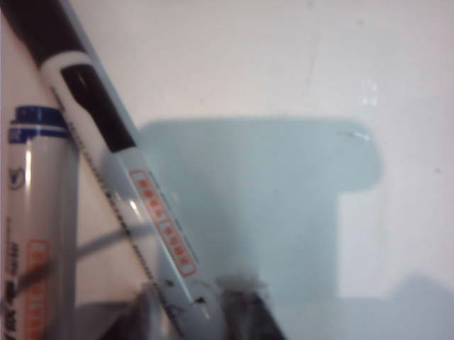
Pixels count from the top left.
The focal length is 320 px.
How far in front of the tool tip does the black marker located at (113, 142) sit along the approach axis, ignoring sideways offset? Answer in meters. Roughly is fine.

0.02 meters along the approach axis.

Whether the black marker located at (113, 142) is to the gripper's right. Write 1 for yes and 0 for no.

0

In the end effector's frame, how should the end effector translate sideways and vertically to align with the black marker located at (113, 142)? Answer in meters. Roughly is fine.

To center the black marker located at (113, 142) on the tool axis, the gripper moves 0.03 meters left and 0.04 meters up.

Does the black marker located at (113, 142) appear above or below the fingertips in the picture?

In the picture, the black marker located at (113, 142) is above the fingertips.

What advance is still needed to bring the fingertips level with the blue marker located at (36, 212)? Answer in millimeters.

8 millimeters.

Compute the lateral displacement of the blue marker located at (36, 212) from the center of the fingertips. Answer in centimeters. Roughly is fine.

Roughly 5 centimeters left for the blue marker located at (36, 212).

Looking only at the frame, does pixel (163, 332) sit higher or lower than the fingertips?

Pixel (163, 332) is lower in the frame.

